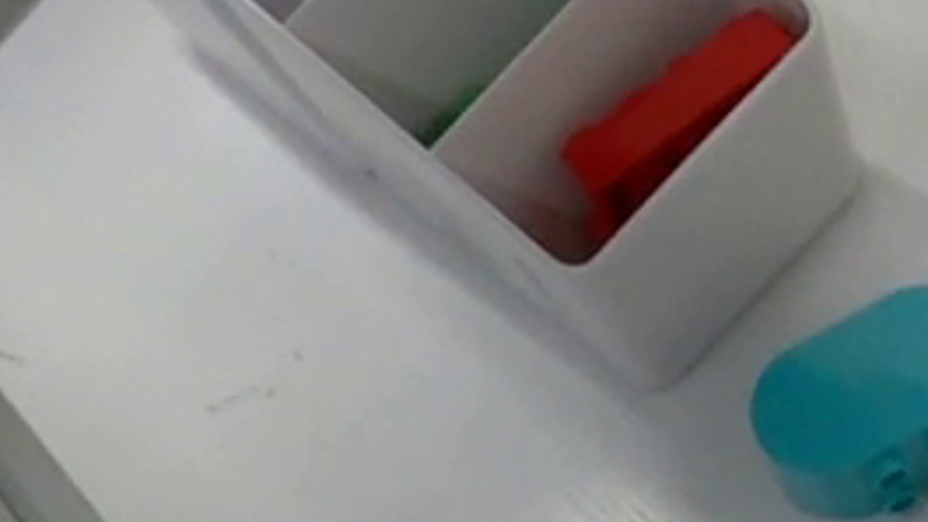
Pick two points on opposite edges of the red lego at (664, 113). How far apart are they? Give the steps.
Real size ≈ 6.6 cm
Opposite edges: (586, 192), (767, 11)
Apparent size = √((767 - 586)² + (192 - 11)²) = 256 px
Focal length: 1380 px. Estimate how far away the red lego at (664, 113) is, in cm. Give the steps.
Depth = focal length × real size / apparent size = 1380 × 6.6 / 256 = 35.6 cm
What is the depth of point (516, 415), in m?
0.421
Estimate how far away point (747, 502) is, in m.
0.375
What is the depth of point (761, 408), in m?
0.349
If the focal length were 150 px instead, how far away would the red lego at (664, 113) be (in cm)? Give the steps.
Depth = focal length × real size / apparent size = 150 × 6.6 / 256 = 3.9 cm
